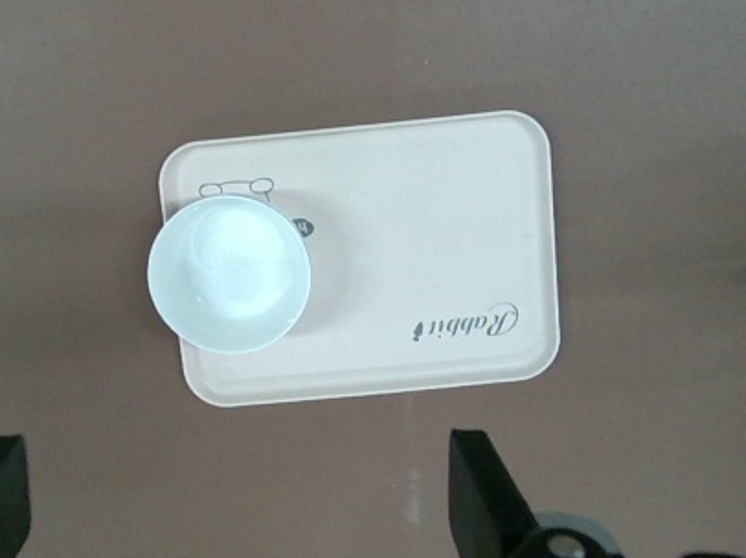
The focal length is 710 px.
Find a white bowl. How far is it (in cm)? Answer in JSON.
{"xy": [230, 261], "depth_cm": 56.1}
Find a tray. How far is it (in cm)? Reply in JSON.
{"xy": [421, 215], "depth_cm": 56.6}
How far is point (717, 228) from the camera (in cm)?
56.5
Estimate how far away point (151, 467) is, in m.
0.602
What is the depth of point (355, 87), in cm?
55.5
